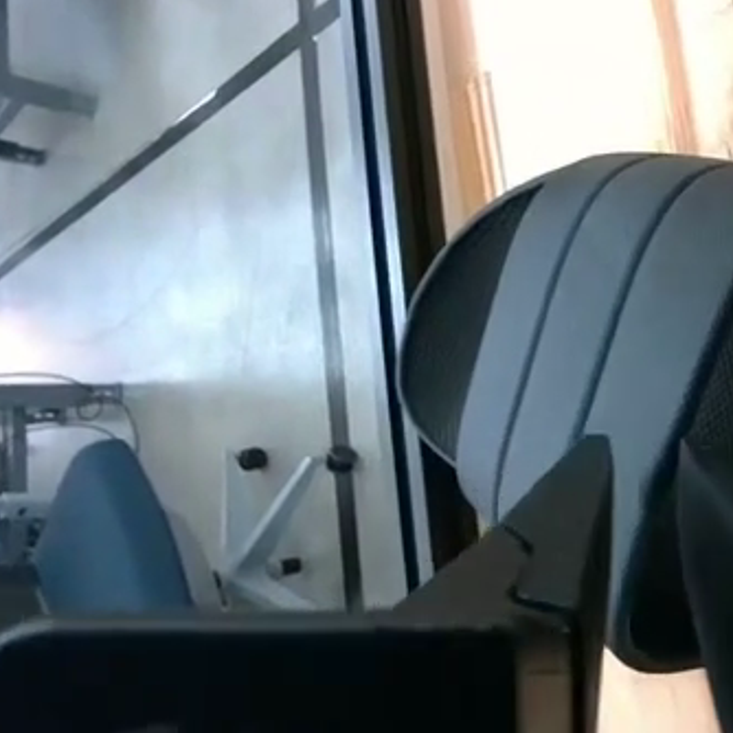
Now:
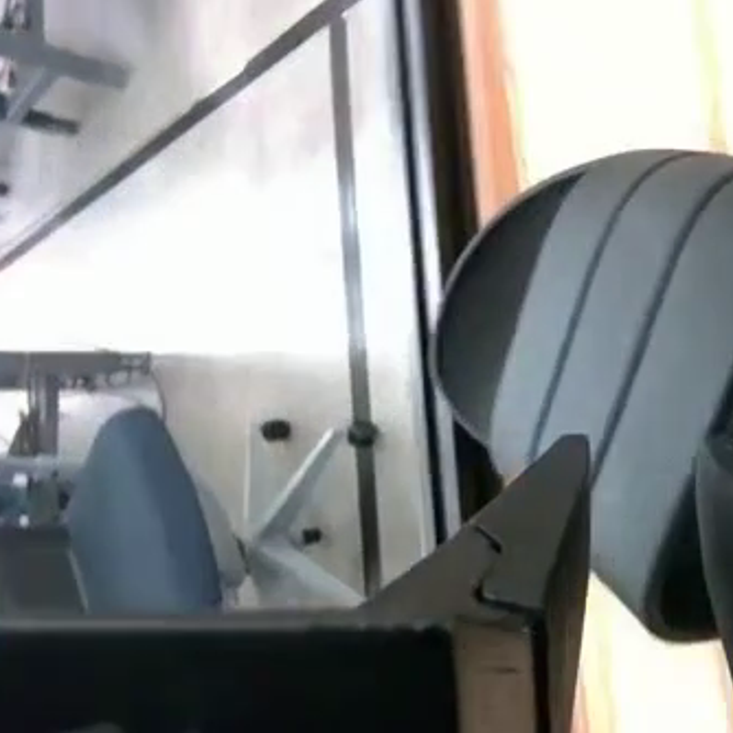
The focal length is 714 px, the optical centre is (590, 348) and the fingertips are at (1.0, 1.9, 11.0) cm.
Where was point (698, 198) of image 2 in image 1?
[662, 200]
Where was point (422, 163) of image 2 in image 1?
[384, 181]
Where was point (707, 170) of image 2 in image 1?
[671, 171]
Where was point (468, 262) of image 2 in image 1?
[433, 278]
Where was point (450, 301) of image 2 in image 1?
[415, 320]
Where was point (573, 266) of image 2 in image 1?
[536, 277]
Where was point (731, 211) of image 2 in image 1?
[695, 211]
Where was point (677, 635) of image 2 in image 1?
[645, 661]
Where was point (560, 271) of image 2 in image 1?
[523, 282]
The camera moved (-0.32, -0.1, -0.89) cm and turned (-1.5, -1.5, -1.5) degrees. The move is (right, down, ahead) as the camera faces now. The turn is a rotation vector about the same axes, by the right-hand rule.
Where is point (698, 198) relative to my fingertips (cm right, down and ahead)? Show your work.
In image 1: (662, 200)
Lens distortion: small
With the camera's turn undone = (662, 200) rotated by (1.5, 1.5, 1.5) degrees = (686, 182)
Disparity in y = 182 - 198 = -16 px
Pixels from centre = 182 - 348 = -166 px
Depth = (focal length * move down - pixels from centre * move ahead) / disparity = (714 * (-0.1) - (-166) * (-0.89)) / (-16) = (-71.4 - 147.74) / (-16) = -219.14 / (-16) = 13.7 cm
Right of the camera = (x - centre x) * depth / focal length = (698 - 590) * 13.7 / 714 = 2.1 cm
Down from the camera = (y - centre y) * depth / focal length = (198 - 348) * 13.7 / 714 = -2.9 cm
From the fingertips = (right, down, depth) - fingertips = (2.1, -2.9, 13.7) - (1.0, 1.9, 11.0) = (1.1, -4.8, 2.7) cm
Would the fingertips close on that exact spot? no
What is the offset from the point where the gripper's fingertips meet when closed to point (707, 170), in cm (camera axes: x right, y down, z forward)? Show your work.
In image 1: (671, 171)
Lens distortion: small
With the camera's turn undone = (671, 171) rotated by (1.5, 1.5, 1.5) degrees = (696, 153)
Disparity in y = 153 - 170 = -17 px
Pixels from centre = 153 - 348 = -195 px
Depth = (focal length * move down - pixels from centre * move ahead) / disparity = (714 * (-0.1) - (-195) * (-0.89)) / (-17) = (-71.4 - 173.55) / (-17) = -244.95 / (-17) = 14.4 cm
Right of the camera = (x - centre x) * depth / focal length = (707 - 590) * 14.4 / 714 = 2.4 cm
Down from the camera = (y - centre y) * depth / focal length = (170 - 348) * 14.4 / 714 = -3.6 cm
From the fingertips = (right, down, depth) - fingertips = (2.4, -3.6, 14.4) - (1.0, 1.9, 11.0) = (1.4, -5.5, 3.4) cm
Would the fingertips close on that exact spot? no
